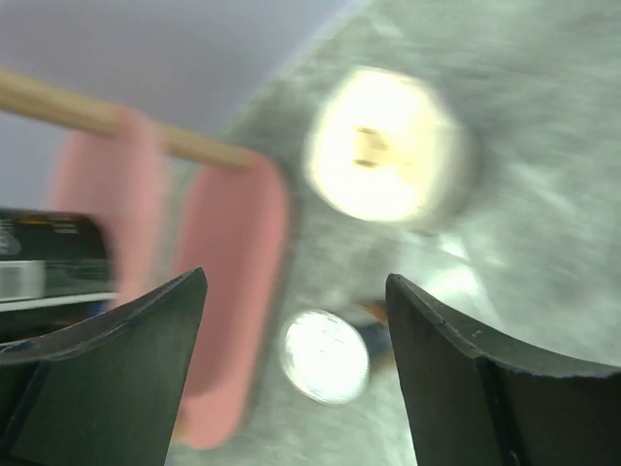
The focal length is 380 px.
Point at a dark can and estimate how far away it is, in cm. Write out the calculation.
Location: (54, 259)
Endpoints: (57, 213), (57, 306)
Size in the image = 306 - 213 = 93 px
Actual size ≈ 7.4 cm
Distance from the camera = focal length · actual size / size in the image = 380 · 7.4 / 93 = 30.2 cm
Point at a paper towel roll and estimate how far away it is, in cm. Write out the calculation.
Location: (389, 154)
Endpoints: (369, 221), (416, 80)
Size in the image = √((416 - 369)² + (221 - 80)²) = 149 px
Actual size ≈ 10.5 cm
Distance from the camera = focal length · actual size / size in the image = 380 · 10.5 / 149 = 26.8 cm
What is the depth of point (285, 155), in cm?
46.5
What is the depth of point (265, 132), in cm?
48.4
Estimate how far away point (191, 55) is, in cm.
42.1
